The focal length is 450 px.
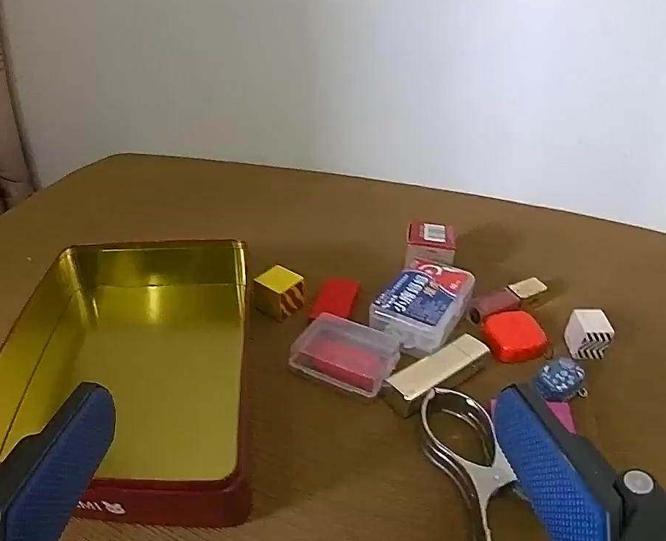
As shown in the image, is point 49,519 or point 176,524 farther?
point 176,524

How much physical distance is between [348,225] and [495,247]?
150mm

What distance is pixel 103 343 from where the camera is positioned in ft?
1.010

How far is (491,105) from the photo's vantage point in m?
0.466

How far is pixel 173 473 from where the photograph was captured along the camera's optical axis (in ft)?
0.746

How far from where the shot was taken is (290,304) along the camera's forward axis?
34.4 cm

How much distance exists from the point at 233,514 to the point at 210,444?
5.9cm

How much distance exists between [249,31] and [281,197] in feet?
0.696

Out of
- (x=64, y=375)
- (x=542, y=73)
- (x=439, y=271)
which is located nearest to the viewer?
(x=64, y=375)

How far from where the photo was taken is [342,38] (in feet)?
1.548

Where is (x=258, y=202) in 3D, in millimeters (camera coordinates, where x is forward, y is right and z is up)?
(526, -88, 80)

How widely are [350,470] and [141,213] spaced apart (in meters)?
0.411

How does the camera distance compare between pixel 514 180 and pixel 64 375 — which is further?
pixel 514 180

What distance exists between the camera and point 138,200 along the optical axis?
1.772 feet

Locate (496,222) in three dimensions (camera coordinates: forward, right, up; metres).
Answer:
(0.460, 0.175, 0.050)

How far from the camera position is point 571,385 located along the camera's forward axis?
0.256m

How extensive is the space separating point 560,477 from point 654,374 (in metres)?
0.265

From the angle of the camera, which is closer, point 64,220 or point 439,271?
point 439,271

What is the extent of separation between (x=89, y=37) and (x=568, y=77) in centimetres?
66.8

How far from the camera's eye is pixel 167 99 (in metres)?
0.572

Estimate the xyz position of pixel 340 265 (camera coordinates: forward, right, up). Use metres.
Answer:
(0.406, 0.007, 0.005)

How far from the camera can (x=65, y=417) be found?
82 millimetres

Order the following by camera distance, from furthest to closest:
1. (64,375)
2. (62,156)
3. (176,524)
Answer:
(62,156) → (64,375) → (176,524)
